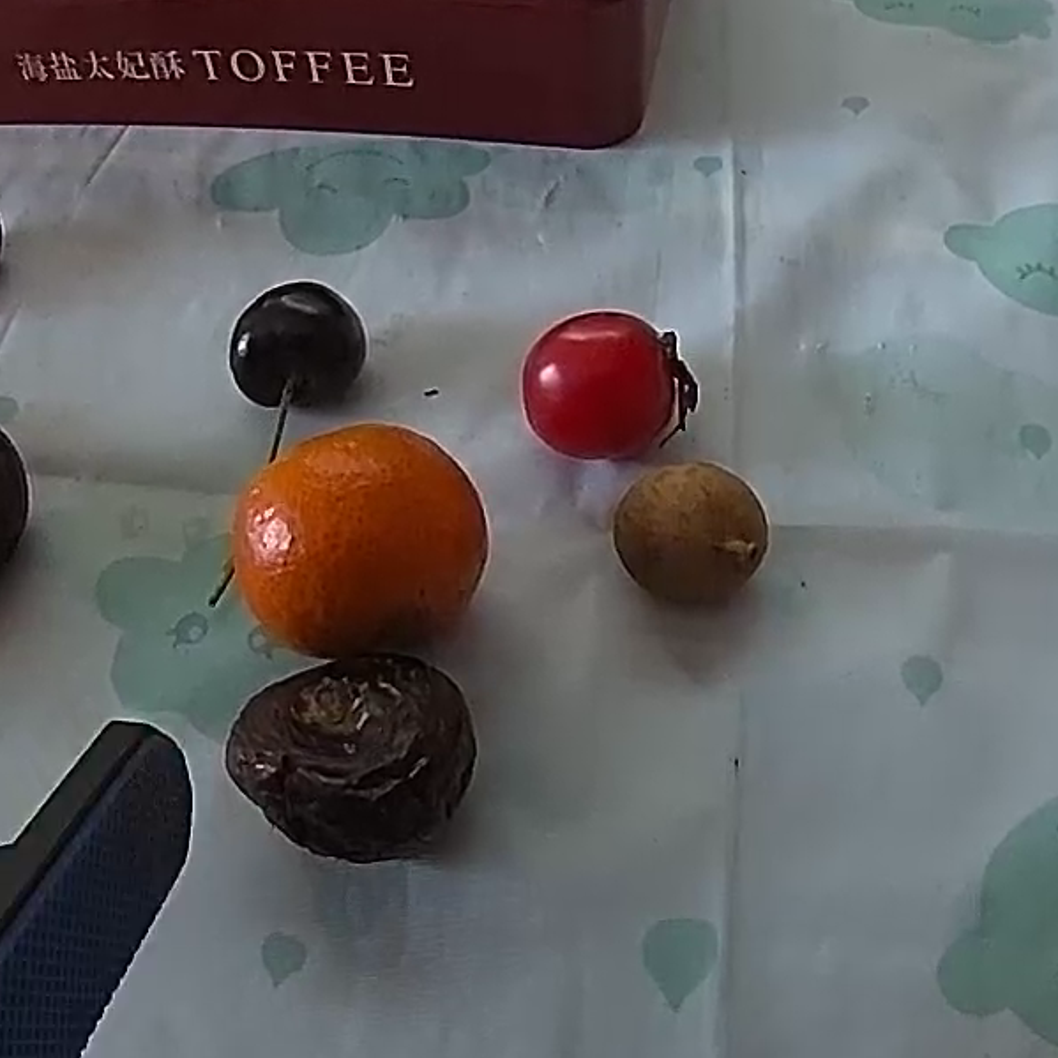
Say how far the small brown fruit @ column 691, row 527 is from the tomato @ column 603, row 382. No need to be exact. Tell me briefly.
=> ~3 cm
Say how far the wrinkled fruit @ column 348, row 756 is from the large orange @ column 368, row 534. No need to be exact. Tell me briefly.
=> ~3 cm
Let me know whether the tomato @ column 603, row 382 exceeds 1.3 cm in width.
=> yep
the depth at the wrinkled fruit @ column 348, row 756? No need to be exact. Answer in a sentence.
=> The camera is 15 cm from the wrinkled fruit @ column 348, row 756.
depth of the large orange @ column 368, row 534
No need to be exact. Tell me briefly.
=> 16 cm, roughly.
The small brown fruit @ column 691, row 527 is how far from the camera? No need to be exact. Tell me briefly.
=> Approximately 18 cm.
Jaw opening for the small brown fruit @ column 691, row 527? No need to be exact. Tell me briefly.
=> roughly 3 cm
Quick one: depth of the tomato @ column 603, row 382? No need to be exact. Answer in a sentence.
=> Its depth is about 20 cm.
